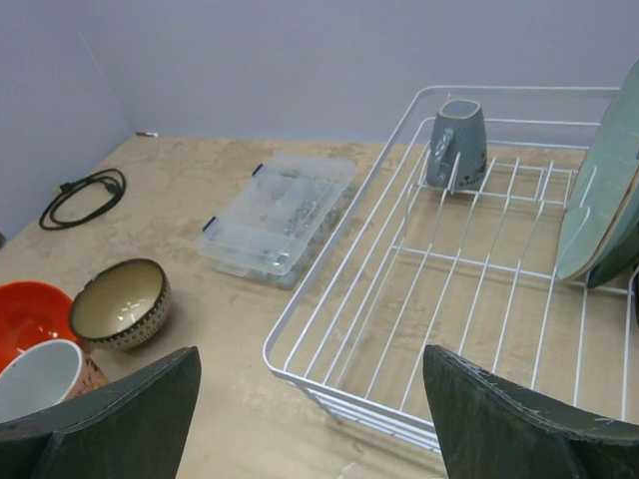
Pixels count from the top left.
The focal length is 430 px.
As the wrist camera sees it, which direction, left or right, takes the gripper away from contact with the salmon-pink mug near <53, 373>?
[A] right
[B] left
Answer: [A]
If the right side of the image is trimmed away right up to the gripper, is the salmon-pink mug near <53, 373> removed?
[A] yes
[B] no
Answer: [B]
